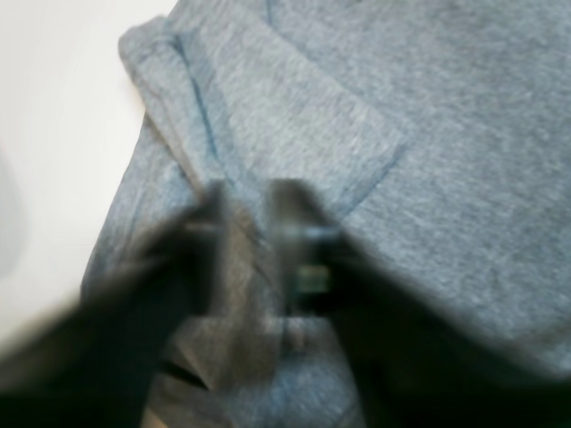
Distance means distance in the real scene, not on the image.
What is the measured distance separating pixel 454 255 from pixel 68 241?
25.5cm

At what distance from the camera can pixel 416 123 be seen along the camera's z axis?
7.37 inches

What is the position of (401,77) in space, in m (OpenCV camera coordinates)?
(0.065, -0.077, 0.189)

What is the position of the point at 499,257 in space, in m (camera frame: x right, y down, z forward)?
(0.111, 0.023, 0.179)

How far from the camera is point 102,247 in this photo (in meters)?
0.216

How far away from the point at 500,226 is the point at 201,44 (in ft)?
0.627

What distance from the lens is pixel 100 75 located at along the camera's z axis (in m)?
0.219

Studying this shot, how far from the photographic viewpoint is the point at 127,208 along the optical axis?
7.95 inches

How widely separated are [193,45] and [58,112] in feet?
0.416

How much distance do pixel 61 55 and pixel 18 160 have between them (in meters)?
0.090

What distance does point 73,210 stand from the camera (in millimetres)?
226

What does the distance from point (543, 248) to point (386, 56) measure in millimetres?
131

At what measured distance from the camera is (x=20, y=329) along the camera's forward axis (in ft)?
0.794

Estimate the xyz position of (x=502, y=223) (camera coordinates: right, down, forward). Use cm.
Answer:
(11.3, 0.5, 17.9)

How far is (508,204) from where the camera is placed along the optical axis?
0.178 meters

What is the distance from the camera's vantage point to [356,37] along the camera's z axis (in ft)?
0.635

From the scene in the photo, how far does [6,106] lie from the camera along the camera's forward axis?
0.800 ft

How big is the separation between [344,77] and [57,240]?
0.766ft
